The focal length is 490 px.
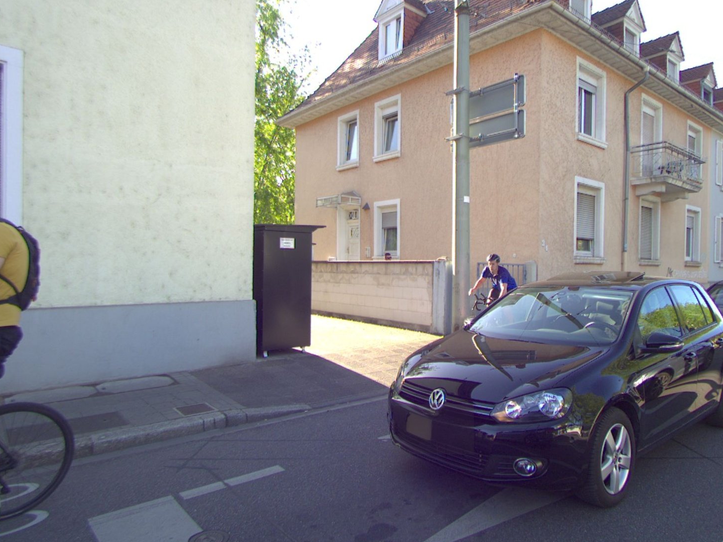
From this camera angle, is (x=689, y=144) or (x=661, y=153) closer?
(x=661, y=153)

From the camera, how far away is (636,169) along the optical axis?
1526cm

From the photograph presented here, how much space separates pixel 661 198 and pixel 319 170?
1240 cm

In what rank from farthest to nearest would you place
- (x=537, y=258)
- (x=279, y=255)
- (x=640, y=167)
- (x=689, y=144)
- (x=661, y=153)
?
(x=689, y=144)
(x=661, y=153)
(x=640, y=167)
(x=537, y=258)
(x=279, y=255)

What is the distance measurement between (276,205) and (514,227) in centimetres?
1816

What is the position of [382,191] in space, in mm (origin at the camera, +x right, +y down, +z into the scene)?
(717, -2592, 16602)

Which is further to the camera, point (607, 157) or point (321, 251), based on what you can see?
point (321, 251)

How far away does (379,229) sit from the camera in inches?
664

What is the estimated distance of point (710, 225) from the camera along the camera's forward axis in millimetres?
19740

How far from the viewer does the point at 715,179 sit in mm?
19925

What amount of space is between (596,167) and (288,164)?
20.2m

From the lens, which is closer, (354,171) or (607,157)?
(607,157)

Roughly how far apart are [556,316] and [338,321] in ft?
22.7

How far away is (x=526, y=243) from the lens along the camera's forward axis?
40.4 feet

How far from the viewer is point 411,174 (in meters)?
15.5

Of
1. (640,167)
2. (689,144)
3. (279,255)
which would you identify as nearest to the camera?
(279,255)

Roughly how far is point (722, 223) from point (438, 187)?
14475mm

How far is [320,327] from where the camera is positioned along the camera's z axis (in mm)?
10555

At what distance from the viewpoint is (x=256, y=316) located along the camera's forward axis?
725 cm

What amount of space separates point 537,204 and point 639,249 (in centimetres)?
579

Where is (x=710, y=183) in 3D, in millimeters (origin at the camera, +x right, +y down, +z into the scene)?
(14241, -3442, 19644)

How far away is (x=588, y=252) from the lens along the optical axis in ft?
45.7

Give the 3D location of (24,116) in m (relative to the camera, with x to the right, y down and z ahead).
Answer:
(-3.73, -1.65, 5.55)
